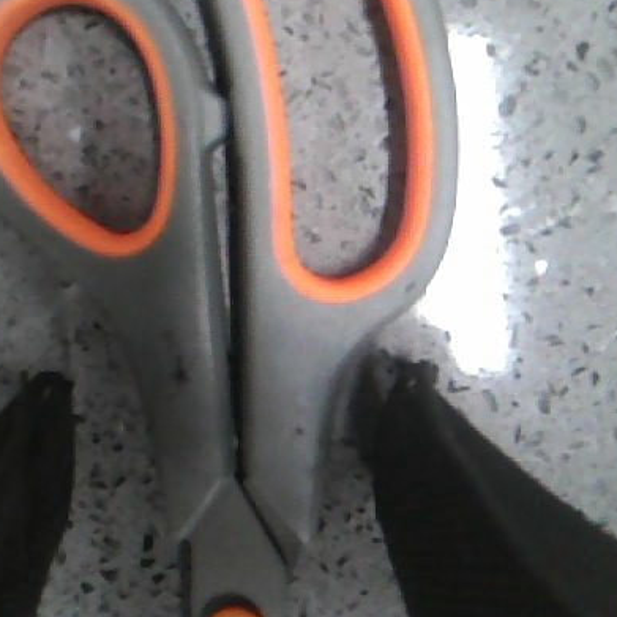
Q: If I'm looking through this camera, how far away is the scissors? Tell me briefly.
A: Measured from the camera, the scissors is 124 mm away.
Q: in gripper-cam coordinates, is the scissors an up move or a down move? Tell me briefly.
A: Seen from the hand camera, aiming at the scissors calls for a shift down.
